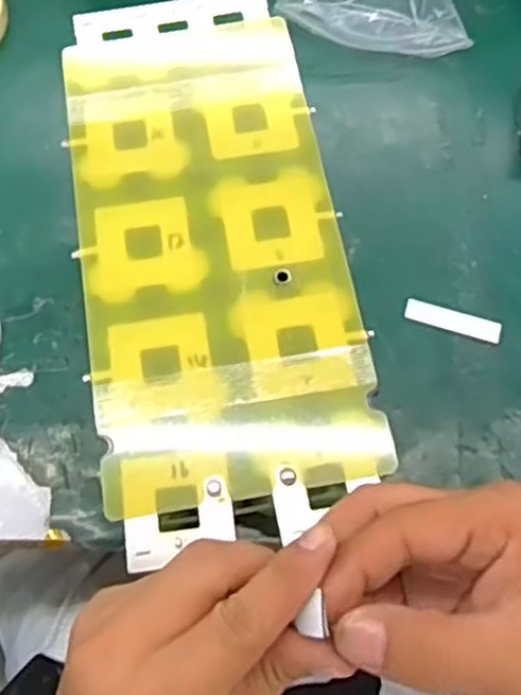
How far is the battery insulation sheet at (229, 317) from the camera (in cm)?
39.8
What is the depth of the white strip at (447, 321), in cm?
51.6
